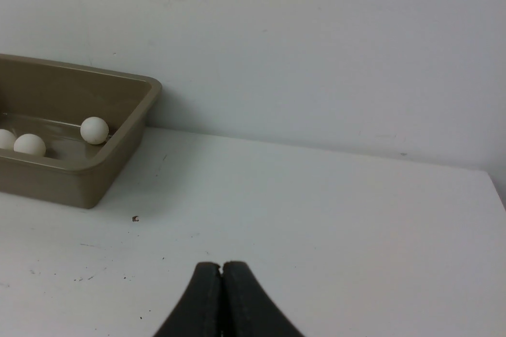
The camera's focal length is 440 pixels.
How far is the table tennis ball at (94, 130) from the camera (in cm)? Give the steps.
Actual size ≈ 4.0 cm
Opposite edges: (80, 130), (108, 130)
Apparent size = 108 − 80 = 28 px
Distance = focal length × actual size / apparent size = 440 × 4.0 / 28 = 62.9 cm
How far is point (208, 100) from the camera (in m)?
0.648
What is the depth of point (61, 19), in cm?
61.5
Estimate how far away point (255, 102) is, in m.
0.635
